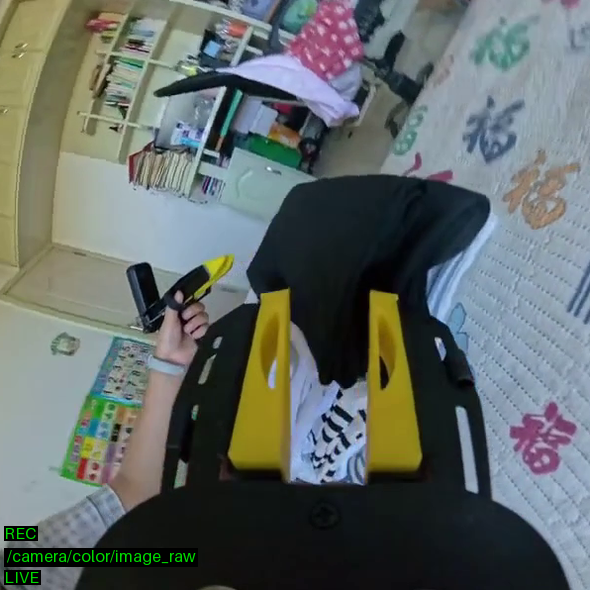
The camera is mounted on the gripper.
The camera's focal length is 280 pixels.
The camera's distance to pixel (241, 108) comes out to 1.750 metres.
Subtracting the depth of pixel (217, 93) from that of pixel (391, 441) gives -1.529 metres.
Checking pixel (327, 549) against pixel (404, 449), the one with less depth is pixel (327, 549).
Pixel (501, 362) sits 0.182 metres from the camera.
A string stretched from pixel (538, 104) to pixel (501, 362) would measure 0.259 metres.
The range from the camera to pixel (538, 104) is 0.166 metres.
